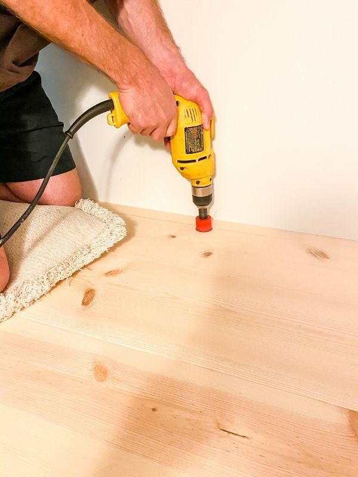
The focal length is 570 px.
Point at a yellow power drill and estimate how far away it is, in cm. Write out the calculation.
Pixel: (185, 152)
Endpoints: (116, 92), (212, 227)
Size in pixels = sqrt((212 - 116)^2 + (227 - 92)^2) = 166 px
Actual size: about 33.0 cm
Distance = focal length * actual size / size in pixels = 570 * 33.0 / 166 = 113.3 cm
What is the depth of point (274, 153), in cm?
116.6
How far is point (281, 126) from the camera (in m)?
1.13
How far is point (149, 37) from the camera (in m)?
1.09
